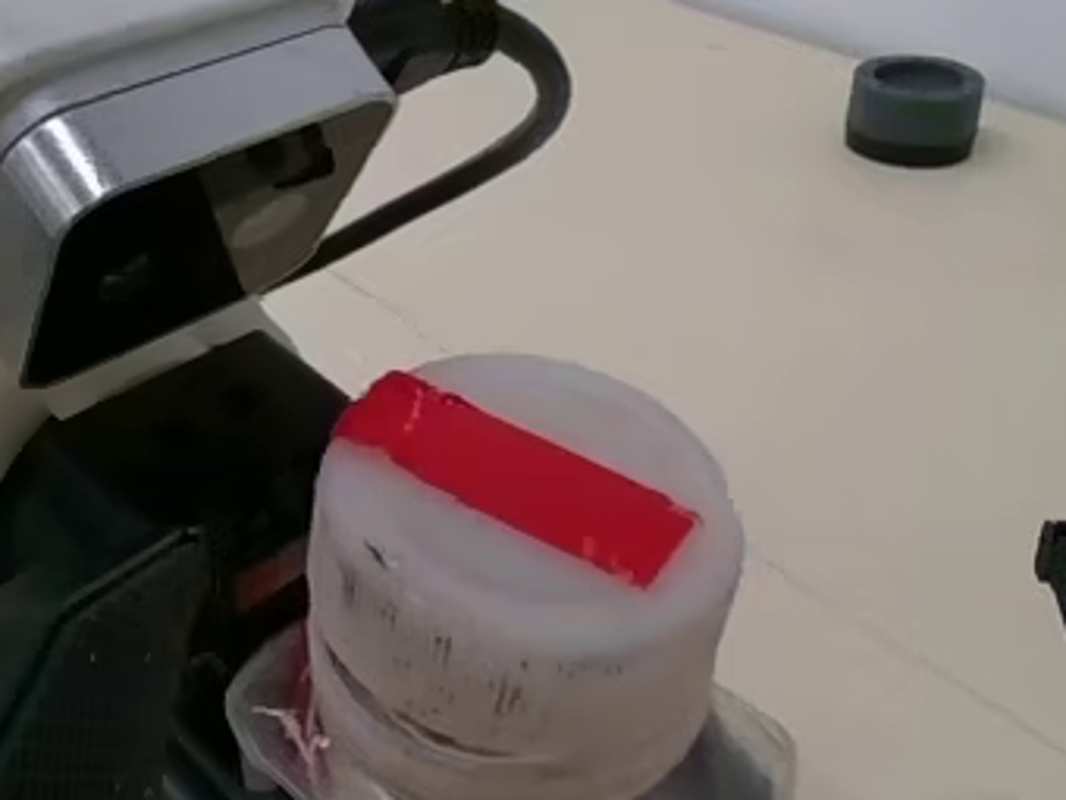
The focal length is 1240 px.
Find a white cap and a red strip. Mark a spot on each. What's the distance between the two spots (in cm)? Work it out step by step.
White cap: at (506, 682), depth ≈ 10.3 cm
Red strip: at (506, 472), depth ≈ 11.0 cm
Gap in the image plane ≈ 1.7 cm
Depth gap = 11.0 - 10.3 = 0.7 cm
Straight-line distance = √(gap in the image plane² + depth gap²) = √(1.7² + 0.7²) = 1.8 cm
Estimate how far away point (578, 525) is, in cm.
10.7
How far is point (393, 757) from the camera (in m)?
0.113
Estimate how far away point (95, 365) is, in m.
0.141
